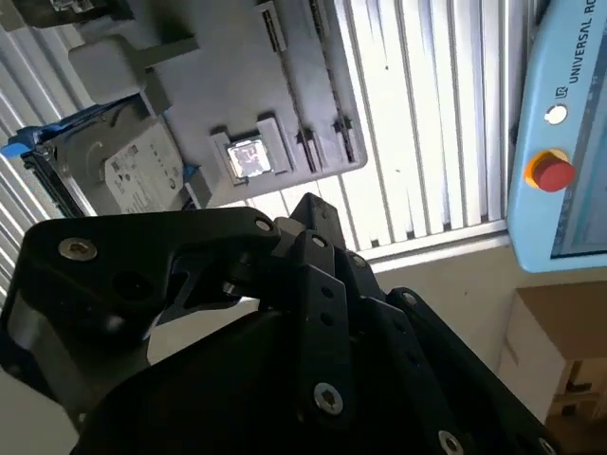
What's the grasp width for the red button?
Best guess: 3.2 centimeters.
How far away from the viewer does the red button sit?
The camera is 31.8 centimeters from the red button.
